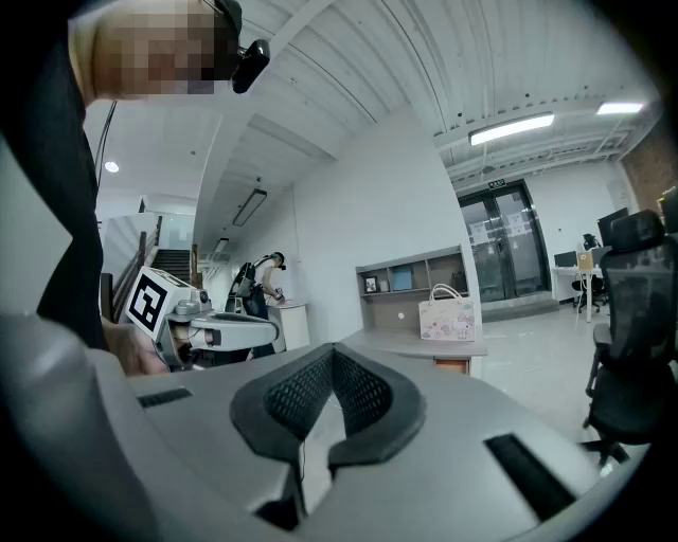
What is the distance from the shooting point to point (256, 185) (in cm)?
227.9

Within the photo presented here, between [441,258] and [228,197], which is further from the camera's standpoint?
[228,197]

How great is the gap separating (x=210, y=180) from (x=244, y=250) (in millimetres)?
2437

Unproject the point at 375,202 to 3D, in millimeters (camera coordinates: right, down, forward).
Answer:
(360, -638, 1490)

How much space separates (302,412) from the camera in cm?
6.9

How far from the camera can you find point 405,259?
124.1cm

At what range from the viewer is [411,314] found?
1.265 metres

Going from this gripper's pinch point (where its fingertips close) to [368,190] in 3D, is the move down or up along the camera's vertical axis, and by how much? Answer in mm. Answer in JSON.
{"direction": "up", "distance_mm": 854}

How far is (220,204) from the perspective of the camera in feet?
8.126

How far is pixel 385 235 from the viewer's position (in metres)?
1.429

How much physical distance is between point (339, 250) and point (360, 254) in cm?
28.8

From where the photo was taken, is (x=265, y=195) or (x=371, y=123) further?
(x=265, y=195)

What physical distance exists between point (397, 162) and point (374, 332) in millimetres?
1600

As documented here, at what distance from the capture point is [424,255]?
1.158 metres

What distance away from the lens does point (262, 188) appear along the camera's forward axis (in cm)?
238.7

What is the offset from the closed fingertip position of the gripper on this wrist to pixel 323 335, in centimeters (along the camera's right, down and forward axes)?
(-18.4, 79.4, 180.3)

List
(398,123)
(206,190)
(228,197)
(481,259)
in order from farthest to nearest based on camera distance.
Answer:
(481,259), (228,197), (206,190), (398,123)

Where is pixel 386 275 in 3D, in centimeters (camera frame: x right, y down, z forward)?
(42.9, 7.5, 142.0)

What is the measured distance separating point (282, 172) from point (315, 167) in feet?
1.656

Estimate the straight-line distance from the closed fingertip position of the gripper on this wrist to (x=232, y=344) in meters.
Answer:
0.127

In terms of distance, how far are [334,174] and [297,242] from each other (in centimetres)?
108.5

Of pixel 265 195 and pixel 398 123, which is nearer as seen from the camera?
pixel 398 123

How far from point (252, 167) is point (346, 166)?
52.62 inches

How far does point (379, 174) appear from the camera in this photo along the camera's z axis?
1453 millimetres

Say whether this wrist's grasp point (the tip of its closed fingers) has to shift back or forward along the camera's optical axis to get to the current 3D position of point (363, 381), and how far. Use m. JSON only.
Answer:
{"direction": "back", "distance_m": 0.031}

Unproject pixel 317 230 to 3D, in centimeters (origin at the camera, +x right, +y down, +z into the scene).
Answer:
(-28.0, -48.2, 202.6)

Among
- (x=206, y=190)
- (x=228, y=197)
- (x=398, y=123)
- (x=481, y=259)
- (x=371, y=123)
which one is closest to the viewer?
(x=398, y=123)
